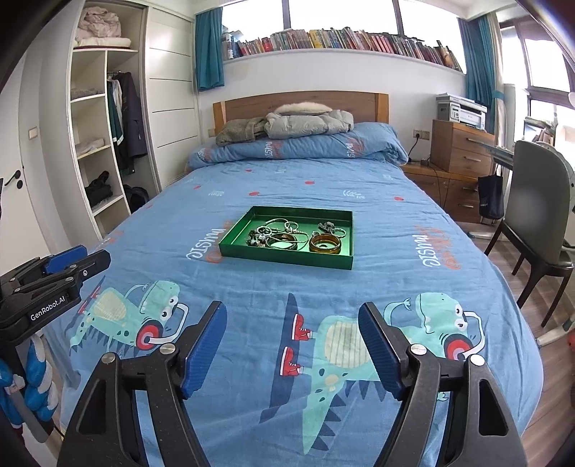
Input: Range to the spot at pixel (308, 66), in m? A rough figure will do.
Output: around 1.45 m
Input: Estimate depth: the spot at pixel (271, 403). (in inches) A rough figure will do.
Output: around 9 in
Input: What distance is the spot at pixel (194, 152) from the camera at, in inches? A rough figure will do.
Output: around 58 in
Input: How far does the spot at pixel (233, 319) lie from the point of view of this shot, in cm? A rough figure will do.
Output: around 36 cm
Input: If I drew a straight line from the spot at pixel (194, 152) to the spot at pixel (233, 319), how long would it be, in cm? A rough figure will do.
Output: around 153 cm
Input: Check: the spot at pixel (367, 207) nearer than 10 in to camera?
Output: no
